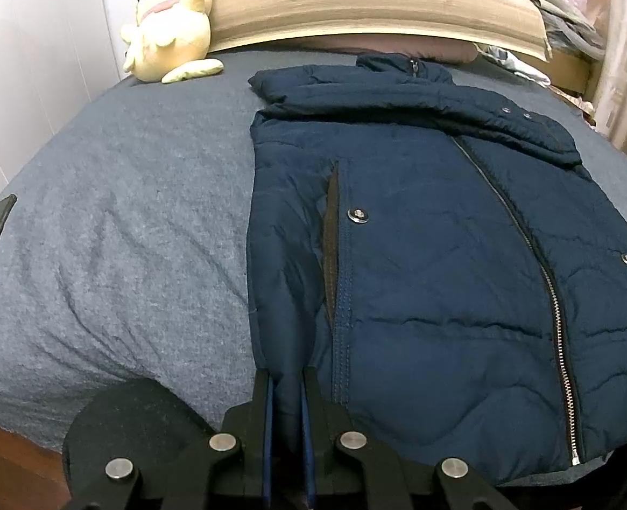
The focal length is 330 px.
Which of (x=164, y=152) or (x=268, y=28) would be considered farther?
(x=268, y=28)

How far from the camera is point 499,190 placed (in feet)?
0.79

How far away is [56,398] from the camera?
0.569ft

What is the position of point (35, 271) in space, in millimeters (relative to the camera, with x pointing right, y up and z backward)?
(-224, -7, -197)

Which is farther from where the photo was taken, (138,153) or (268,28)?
(268,28)

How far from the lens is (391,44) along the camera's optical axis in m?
0.71

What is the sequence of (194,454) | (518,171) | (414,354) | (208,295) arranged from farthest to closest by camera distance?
(518,171) > (208,295) > (414,354) > (194,454)

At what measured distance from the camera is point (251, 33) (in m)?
0.66

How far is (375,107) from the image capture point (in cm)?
30.1

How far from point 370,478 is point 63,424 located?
0.29 metres

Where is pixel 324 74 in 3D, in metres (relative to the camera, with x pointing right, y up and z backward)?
(0.020, 0.236, -0.385)

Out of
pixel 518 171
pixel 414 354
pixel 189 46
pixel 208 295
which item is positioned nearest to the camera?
pixel 414 354

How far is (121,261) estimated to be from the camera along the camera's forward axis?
0.672 feet

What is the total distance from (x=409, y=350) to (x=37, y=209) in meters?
0.36

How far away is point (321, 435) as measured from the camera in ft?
0.23

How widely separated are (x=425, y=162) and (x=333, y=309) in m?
0.18

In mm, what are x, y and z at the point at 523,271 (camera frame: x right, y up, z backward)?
(137, -7, -183)

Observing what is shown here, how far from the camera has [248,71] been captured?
0.55 m

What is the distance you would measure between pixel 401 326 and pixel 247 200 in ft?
0.54

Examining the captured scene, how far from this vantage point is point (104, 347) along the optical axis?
0.540 feet

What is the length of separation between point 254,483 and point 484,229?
21.4cm

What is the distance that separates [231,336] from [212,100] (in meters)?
0.38

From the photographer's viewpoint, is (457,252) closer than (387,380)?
No
